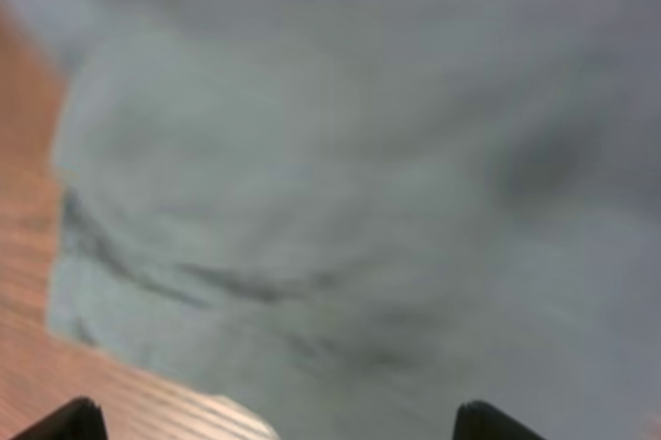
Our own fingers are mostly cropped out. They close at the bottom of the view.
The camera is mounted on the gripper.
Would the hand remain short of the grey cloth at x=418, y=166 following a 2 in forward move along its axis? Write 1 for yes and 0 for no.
1

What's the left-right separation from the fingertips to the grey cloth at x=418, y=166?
Right 2.4 in.

